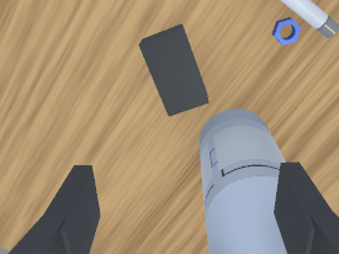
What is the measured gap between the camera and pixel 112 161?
0.237 metres

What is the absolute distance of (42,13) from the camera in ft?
0.651

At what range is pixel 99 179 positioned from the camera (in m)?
0.243

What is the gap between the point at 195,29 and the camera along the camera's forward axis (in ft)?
0.651

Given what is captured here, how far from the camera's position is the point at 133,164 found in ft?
0.779

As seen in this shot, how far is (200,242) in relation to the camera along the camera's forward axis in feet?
0.865

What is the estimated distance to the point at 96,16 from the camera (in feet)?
0.649

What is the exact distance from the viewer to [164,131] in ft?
0.741

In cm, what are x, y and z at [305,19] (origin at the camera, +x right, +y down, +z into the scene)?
(7.4, -5.9, 18.7)

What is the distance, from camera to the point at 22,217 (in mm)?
260
